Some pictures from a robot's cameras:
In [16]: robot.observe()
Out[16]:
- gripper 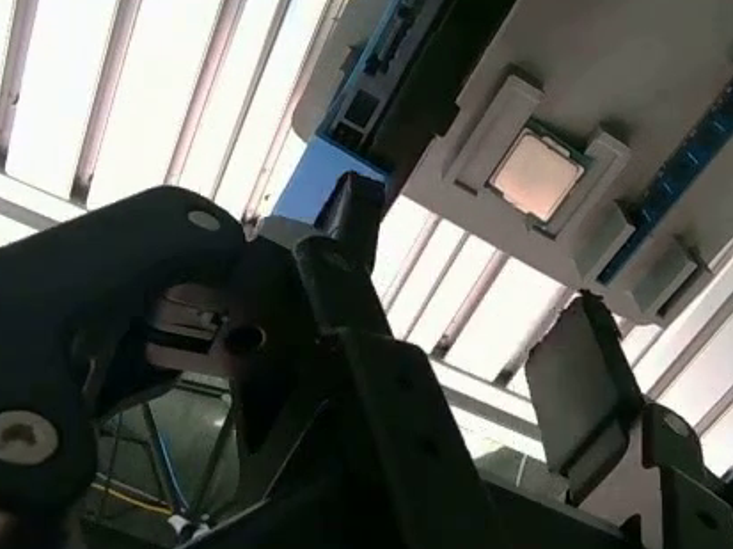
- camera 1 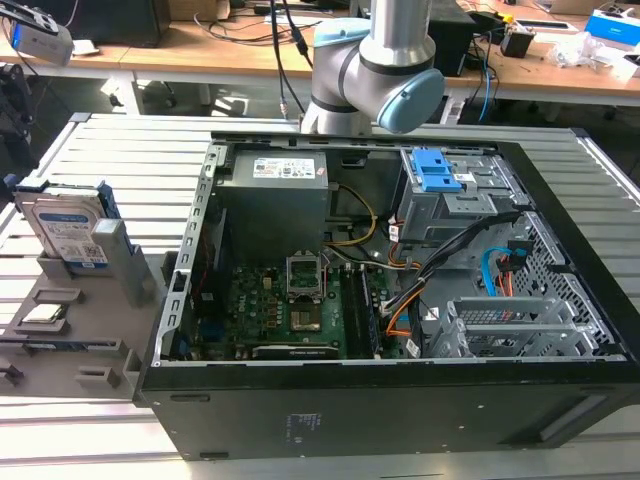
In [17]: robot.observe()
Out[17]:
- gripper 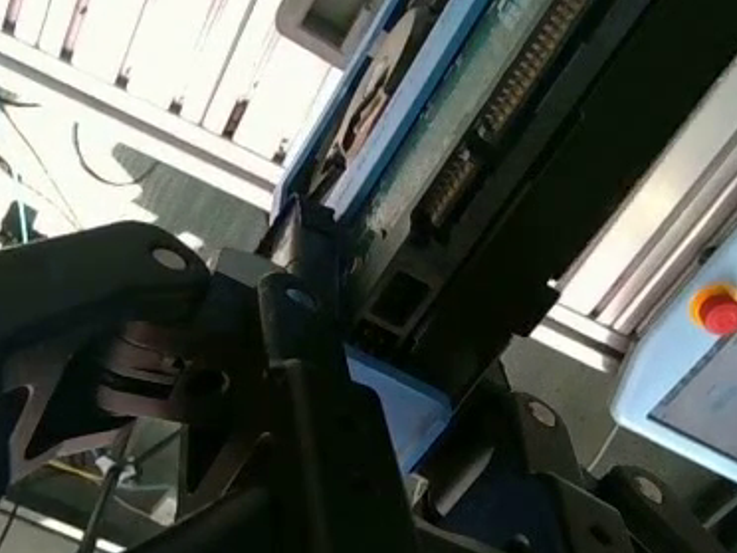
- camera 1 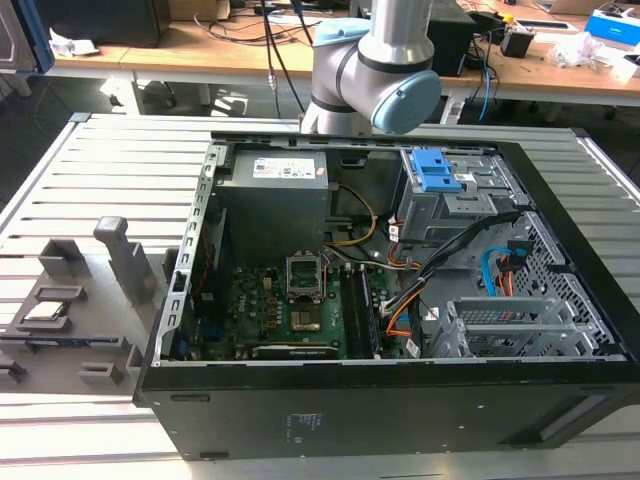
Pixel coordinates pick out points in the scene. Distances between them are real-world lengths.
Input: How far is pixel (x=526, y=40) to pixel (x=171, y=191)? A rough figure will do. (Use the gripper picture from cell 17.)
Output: 142 centimeters
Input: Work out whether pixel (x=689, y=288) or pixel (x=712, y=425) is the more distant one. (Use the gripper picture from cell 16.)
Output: Pixel (x=712, y=425)
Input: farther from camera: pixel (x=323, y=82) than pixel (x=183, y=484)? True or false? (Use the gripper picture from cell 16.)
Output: False
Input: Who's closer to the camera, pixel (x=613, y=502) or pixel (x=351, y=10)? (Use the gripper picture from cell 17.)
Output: Pixel (x=613, y=502)
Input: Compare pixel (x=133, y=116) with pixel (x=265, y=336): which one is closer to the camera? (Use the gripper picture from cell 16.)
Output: Pixel (x=265, y=336)
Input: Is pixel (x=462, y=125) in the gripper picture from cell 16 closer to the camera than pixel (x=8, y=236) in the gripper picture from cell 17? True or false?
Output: True
